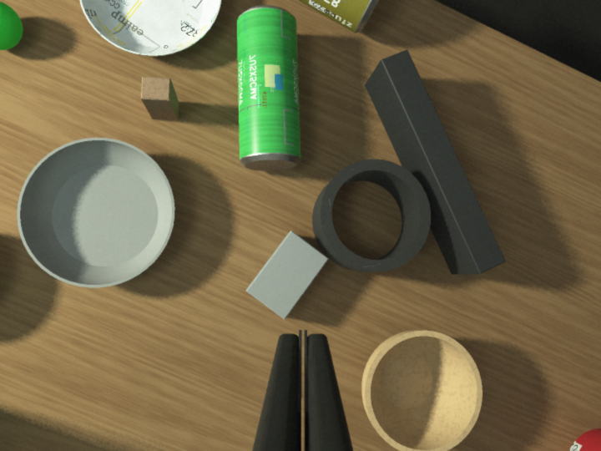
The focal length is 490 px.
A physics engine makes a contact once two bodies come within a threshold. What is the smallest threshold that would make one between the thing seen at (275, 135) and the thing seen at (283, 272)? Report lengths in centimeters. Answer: 5.7
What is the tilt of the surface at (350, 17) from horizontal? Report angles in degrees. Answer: 76
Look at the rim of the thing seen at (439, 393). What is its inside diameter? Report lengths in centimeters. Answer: 9.1
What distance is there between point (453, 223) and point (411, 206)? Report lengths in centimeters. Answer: 4.0
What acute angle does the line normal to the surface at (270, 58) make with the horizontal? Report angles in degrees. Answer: 89
